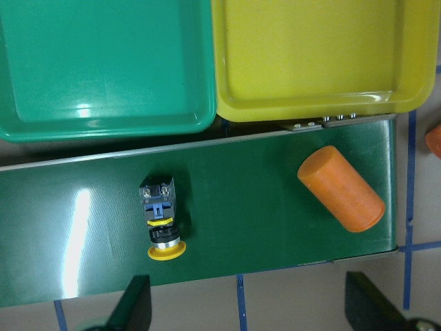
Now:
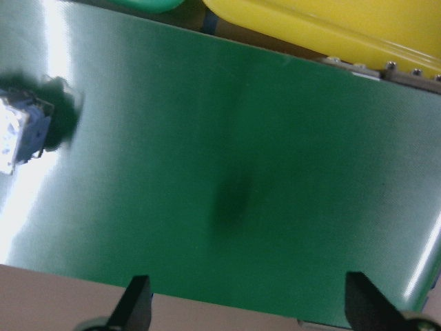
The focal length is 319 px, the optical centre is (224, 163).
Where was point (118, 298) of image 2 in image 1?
[218, 290]
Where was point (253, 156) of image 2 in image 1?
[267, 181]
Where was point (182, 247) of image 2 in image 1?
[248, 241]
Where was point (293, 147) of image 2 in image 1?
[285, 170]
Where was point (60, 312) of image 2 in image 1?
[186, 312]
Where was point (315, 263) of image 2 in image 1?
[319, 223]
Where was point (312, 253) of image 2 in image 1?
[316, 219]
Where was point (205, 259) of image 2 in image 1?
[262, 243]
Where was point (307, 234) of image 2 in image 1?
[309, 210]
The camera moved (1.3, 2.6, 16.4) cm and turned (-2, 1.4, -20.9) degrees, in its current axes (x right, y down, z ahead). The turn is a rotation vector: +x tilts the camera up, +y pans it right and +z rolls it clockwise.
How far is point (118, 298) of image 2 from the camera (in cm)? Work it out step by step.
Same point in image 1: (218, 290)
Lens distortion: small
Without the rotation = (218, 290) rotated by (2, -1.4, 20.9) degrees = (168, 266)
Parallax in x = 168 - 118 = 50 px
Pixels from centre = 168 - 224 = -56 px
Depth = (focal length · move right - pixels from centre · move ahead) / parallax = (319 · 1.3 - (-56) · 16.4) / 50 = (414.7 - (-918.4)) / 50 = 1333.1 / 50 = 26.7 cm
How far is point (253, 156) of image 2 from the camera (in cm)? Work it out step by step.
Same point in image 1: (267, 181)
Lens distortion: small
Without the rotation = (267, 181) rotated by (2, -1.4, 20.9) degrees = (252, 183)
Parallax in y = 183 - 156 = 27 px
Pixels from centre = 183 - 163 = 20 px
Depth = (focal length · move down - pixels from centre · move ahead) / parallax = (319 · 2.6 - 20 · 16.4) / 27 = (829.4 - 328) / 27 = 501.4 / 27 = 18.6 cm
